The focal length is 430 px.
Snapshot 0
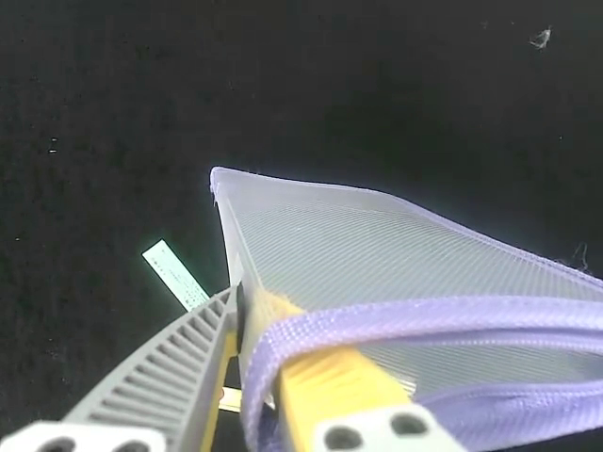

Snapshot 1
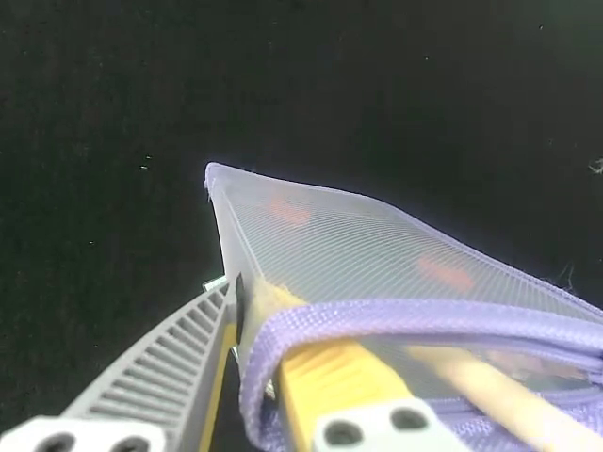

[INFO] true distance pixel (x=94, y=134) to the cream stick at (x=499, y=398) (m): 0.286
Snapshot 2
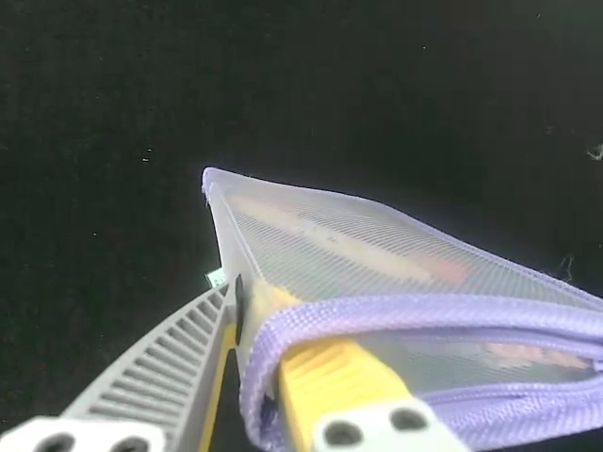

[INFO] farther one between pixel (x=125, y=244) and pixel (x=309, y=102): pixel (x=309, y=102)
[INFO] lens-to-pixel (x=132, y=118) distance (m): 0.307
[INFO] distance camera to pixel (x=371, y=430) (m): 0.072
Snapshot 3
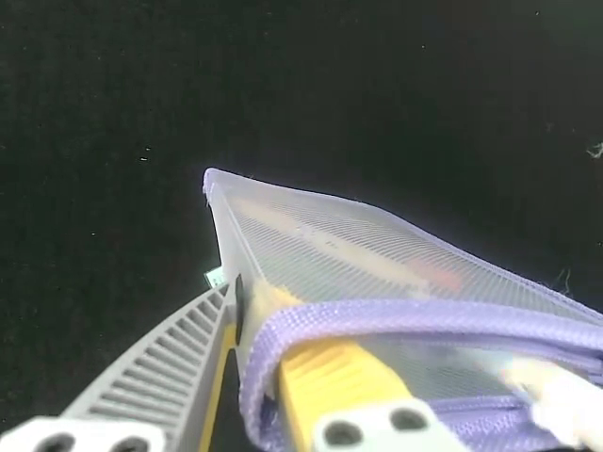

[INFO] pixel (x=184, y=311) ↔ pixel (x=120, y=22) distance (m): 0.277
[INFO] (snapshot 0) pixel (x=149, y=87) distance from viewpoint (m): 0.304
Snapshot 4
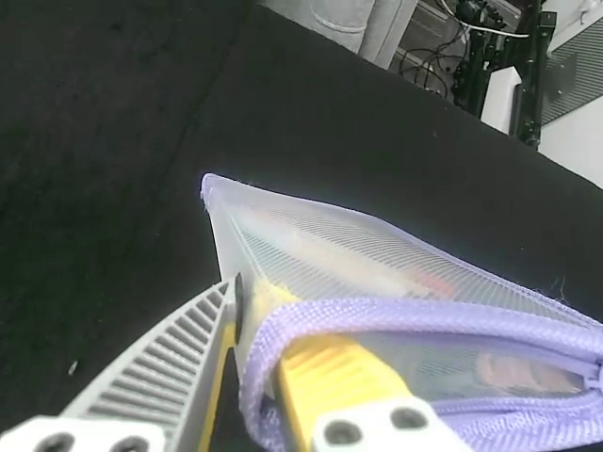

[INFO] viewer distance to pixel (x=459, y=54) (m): 1.914
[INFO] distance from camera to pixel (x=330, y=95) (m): 0.382
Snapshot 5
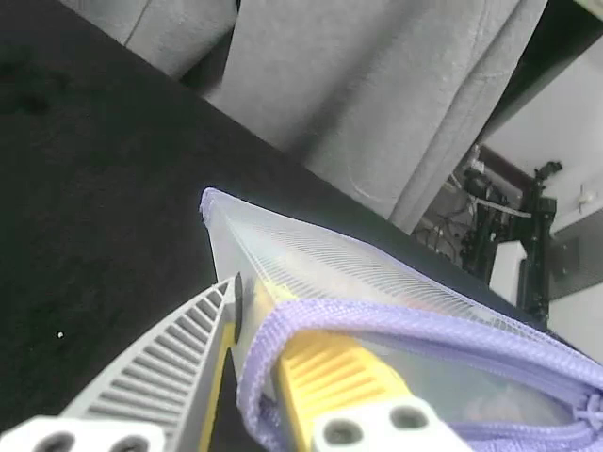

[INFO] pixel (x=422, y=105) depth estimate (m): 0.556
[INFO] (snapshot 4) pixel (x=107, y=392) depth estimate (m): 0.085
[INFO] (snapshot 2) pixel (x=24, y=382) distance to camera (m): 0.270
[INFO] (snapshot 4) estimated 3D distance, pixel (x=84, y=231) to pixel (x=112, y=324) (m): 0.067
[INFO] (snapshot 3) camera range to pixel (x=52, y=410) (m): 0.270
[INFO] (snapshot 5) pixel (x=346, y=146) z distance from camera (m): 0.650
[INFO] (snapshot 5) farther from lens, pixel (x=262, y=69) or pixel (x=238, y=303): pixel (x=262, y=69)
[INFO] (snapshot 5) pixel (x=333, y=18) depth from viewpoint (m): 0.500
